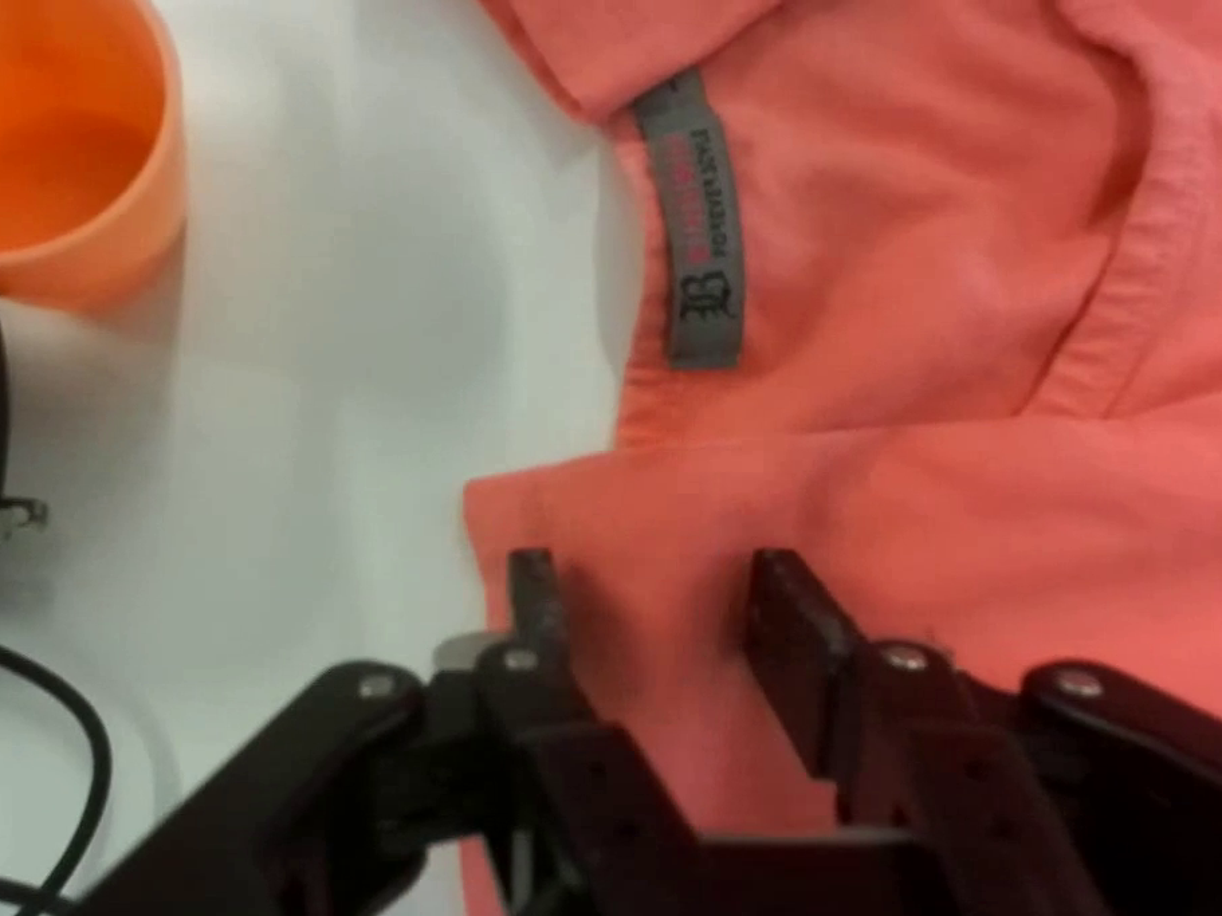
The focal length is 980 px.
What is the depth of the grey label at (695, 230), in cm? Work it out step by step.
Real span ≈ 5.4 cm
Opposite edges: (675, 78), (715, 368)
Span in pixels = sqrt((715 - 675)^2 + (368 - 78)^2) = 293 px
Depth = focal length * real span / span in pixels = 980 * 5.4 / 293 = 18.1 cm
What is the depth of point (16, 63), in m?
0.182
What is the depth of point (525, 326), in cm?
19.0
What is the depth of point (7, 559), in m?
0.199
